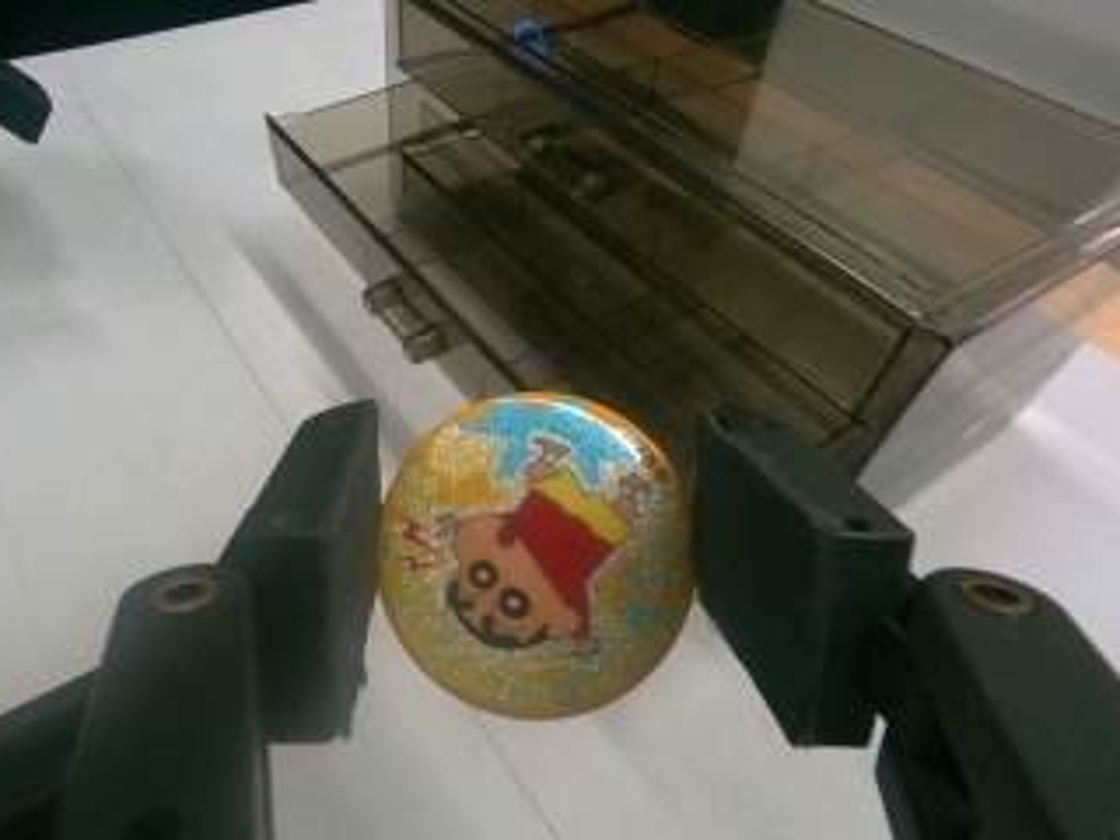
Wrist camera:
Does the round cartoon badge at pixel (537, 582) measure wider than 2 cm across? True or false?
True.

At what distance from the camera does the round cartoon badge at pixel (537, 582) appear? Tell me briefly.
Looking through the camera, the round cartoon badge at pixel (537, 582) is about 8 cm away.

